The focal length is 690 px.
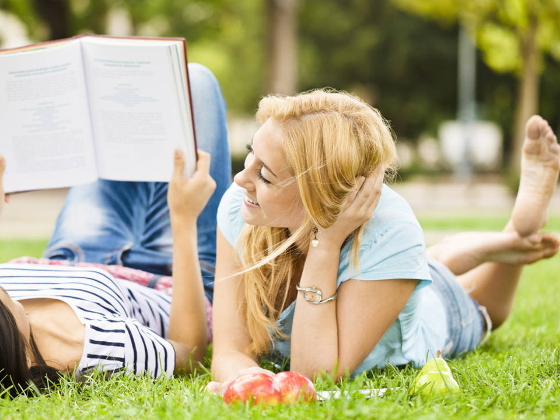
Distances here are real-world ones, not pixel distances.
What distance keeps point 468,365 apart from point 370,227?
0.77m

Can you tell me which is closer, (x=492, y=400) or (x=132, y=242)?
(x=492, y=400)

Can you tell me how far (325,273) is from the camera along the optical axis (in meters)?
2.22

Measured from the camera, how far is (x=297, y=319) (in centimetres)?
229

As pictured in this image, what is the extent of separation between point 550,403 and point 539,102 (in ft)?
93.8

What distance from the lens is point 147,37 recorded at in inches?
105

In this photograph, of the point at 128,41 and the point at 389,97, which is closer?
the point at 128,41

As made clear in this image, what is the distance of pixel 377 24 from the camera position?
28189 mm

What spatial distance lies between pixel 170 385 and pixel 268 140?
91cm

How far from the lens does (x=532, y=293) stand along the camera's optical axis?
492 cm

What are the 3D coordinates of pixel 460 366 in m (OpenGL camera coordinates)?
(0.68, -0.59, -2.63)

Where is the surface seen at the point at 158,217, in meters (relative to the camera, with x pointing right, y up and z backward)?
(-0.60, -0.04, -3.41)

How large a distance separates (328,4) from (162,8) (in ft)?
32.3

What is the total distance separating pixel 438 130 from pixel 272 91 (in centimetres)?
1790

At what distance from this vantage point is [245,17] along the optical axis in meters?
27.5

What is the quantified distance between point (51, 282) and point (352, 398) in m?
1.18

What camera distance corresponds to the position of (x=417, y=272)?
7.29 ft

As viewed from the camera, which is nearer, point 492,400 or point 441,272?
point 492,400

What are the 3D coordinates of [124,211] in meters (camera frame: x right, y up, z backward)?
(-0.78, -0.01, -3.41)

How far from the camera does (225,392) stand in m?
2.13

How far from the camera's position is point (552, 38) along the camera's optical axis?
1870 cm

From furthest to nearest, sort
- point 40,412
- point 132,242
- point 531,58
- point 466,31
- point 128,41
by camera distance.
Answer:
point 466,31 → point 531,58 → point 132,242 → point 128,41 → point 40,412

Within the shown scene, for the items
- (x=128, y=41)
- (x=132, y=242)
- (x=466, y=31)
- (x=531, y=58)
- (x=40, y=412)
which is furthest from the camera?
(x=466, y=31)
